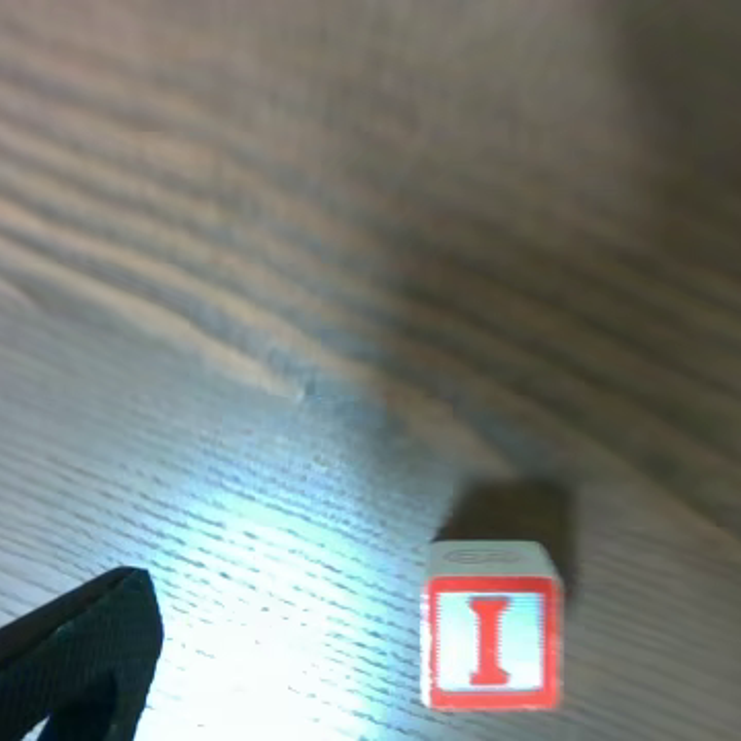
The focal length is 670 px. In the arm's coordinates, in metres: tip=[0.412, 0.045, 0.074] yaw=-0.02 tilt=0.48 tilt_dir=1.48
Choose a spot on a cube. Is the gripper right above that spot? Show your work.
Cube: at (490, 600)
Spot straight below the gripper: (442, 506)
Offset right in the image ≈ 0.010 m
Offset up in the image ≈ -0.015 m
Image right, in the arm's axes = (cos(yaw), sin(yaw)) = (cos(-0.02), sin(-0.02)) = (1.000, -0.020)
Image up, in the arm's axes = (-sin(yaw), cos(yaw)) = (0.020, 1.000)
Move = offset right · image right + offset up · image up = 0.010 · (1.000, -0.020) + (-0.015) · (0.020, 1.000) = (0.010, -0.015) m
New position = tip + move = (0.412, 0.045) + (0.010, -0.015) = (0.422, 0.030) m
Distance to move = √(0.010² + (-0.015)²) = 0.018 m
Lined up (within 0.02 m)? 0.018 < 0.02, so yes
